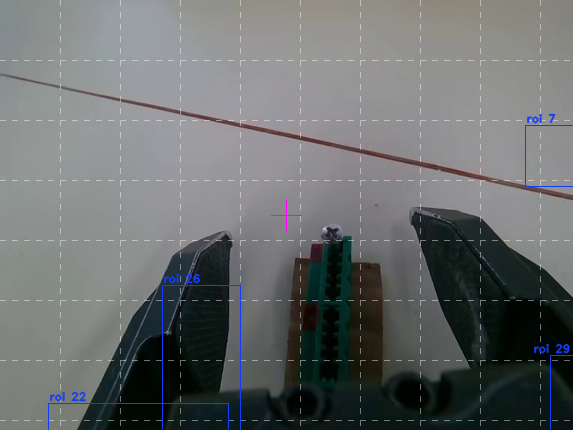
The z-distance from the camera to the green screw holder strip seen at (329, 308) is 0.09 m.
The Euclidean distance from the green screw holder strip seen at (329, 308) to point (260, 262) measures 0.03 m.
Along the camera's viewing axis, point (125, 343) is 0.06 m out.
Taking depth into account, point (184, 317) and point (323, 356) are 0.04 m apart.
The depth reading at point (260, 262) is 0.12 m.
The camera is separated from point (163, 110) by 0.17 m.
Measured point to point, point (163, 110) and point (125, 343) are 0.14 m apart.
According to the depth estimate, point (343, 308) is 0.09 m from the camera.
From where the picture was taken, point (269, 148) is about 0.15 m away.
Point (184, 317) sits 0.06 m from the camera.
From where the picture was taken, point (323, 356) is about 0.09 m away.
